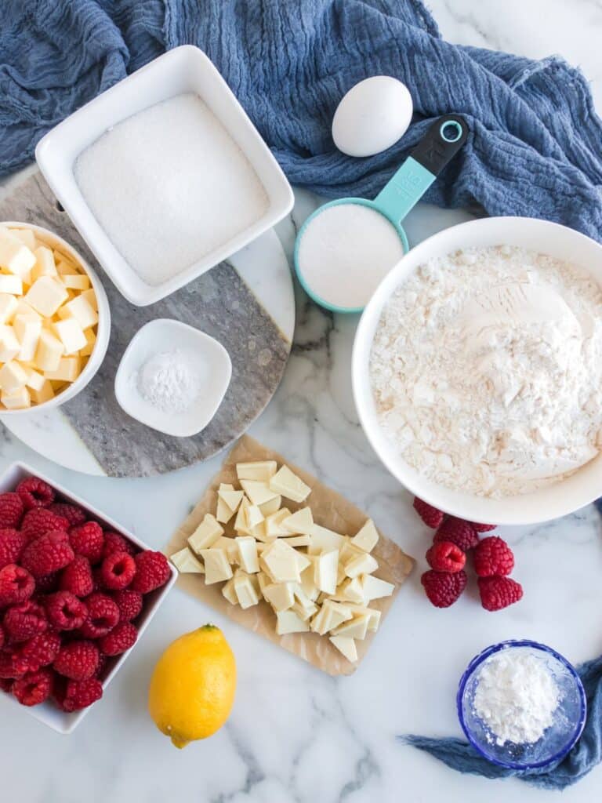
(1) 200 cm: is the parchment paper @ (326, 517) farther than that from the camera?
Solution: no
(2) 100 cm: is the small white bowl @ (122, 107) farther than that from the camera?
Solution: no
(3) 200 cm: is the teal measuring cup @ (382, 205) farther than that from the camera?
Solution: no
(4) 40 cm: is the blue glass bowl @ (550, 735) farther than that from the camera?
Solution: yes
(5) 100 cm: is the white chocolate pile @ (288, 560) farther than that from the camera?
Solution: no
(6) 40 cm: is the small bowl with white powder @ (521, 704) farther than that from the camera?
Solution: yes
